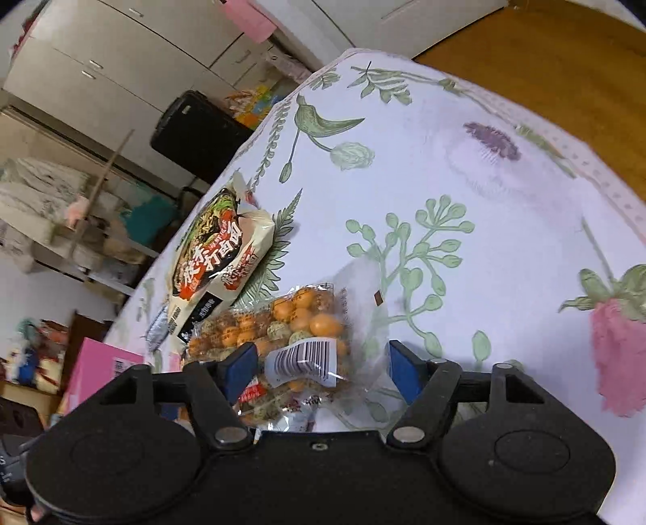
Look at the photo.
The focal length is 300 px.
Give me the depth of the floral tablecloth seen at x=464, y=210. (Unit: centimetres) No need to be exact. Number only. 16
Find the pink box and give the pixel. x=101, y=372
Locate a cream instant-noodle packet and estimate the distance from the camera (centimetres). x=220, y=250, 26 centimetres
